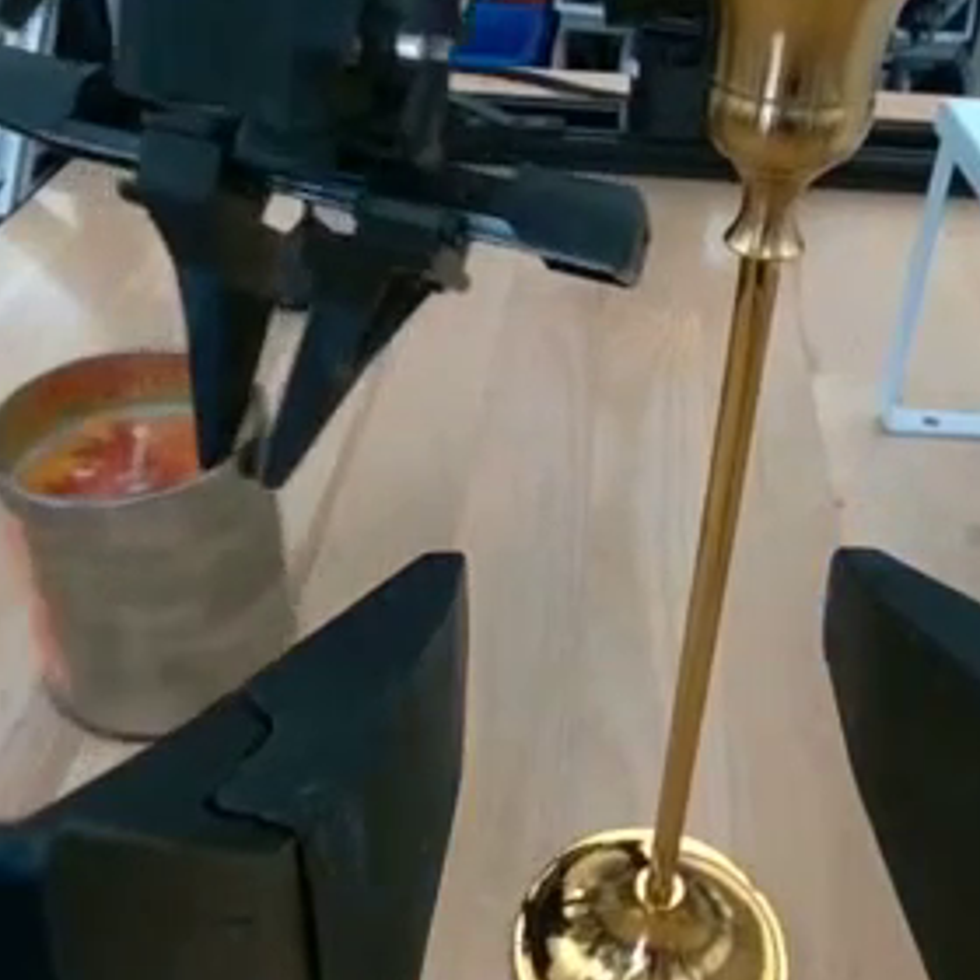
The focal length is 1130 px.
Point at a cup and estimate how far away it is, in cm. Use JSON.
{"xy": [148, 533], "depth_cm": 28.6}
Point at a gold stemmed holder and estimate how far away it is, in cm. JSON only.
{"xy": [652, 950], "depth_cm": 26.5}
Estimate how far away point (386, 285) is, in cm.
29.0
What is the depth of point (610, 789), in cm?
31.9
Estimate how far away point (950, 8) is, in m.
2.110
